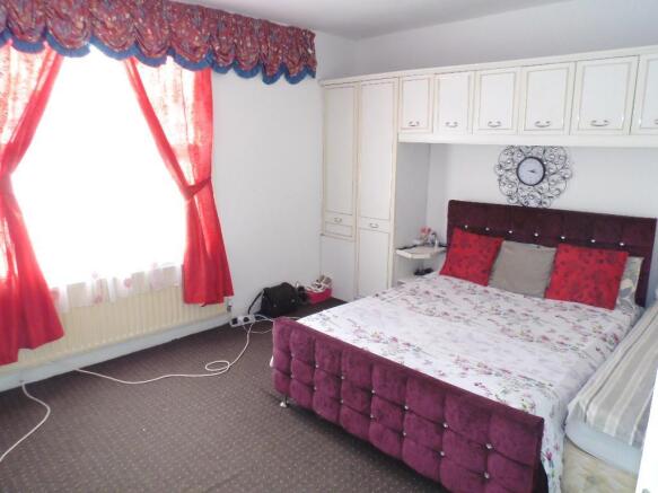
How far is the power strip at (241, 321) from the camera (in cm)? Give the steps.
Edges: (229, 322), (257, 318)
Physical span ≈ 24.4 cm
Span in pixels = sqrt((257 - 229)^2 + (322 - 318)^2) = 28 px
Focal length ≈ 470 px
Distance from the camera = focal length * physical span / span in pixels = 470 * 24.4 / 28 = 409.6 cm
